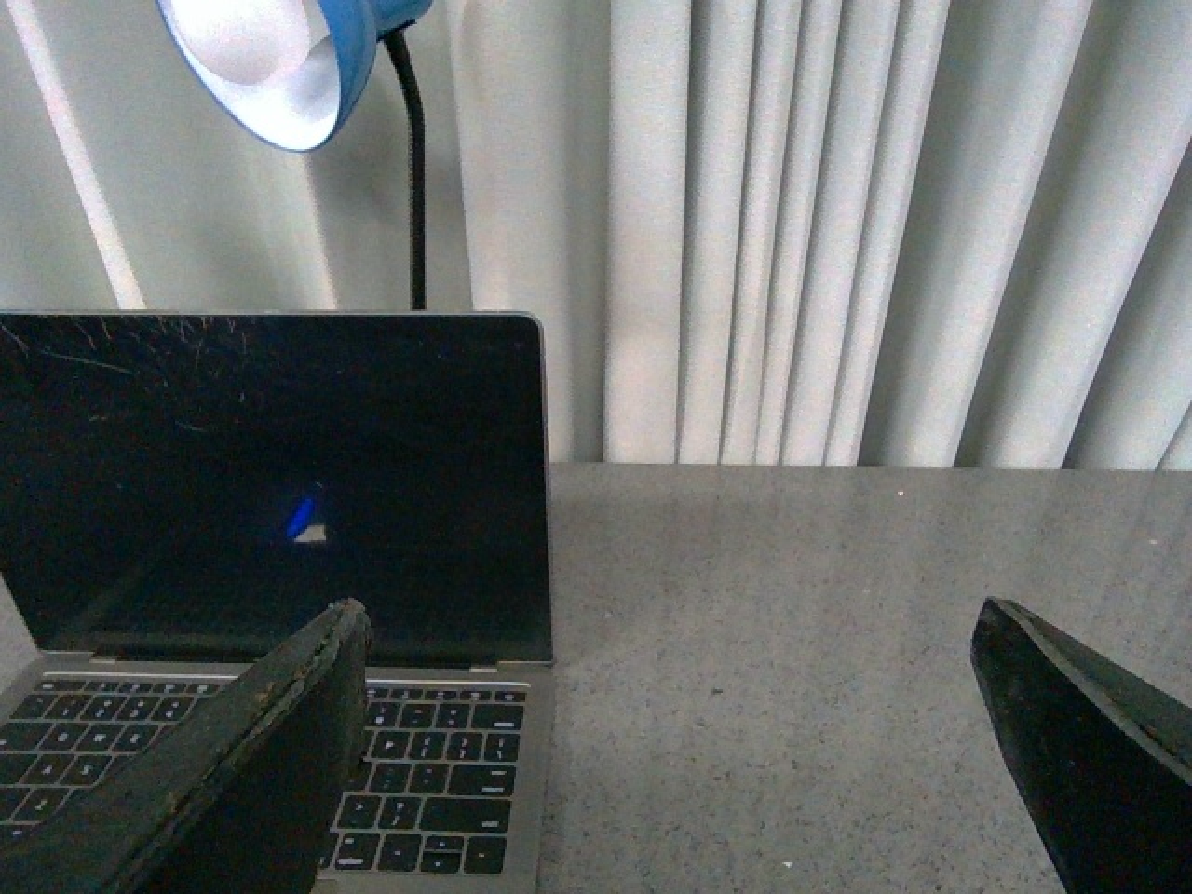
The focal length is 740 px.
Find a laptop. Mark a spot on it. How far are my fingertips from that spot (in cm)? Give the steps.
Where the fingertips would meet: pixel (655, 622), depth ≈ 10.0 cm
Laptop: pixel (220, 475), depth ≈ 37.2 cm
Ahead = object depth - fingertip depth = 37.2 - 10.0 = 27.2 cm
Right of the fingertips ≈ -19.7 cm
Down from the fingertips ≈ -1.2 cm
Straight-line distance = √(ahead² + right² + down²) = √(27.2² + (-19.7)² + (-1.2)²) = 33.6 cm
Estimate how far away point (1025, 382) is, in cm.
59.6
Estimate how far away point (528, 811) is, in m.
0.344
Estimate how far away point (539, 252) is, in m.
0.538
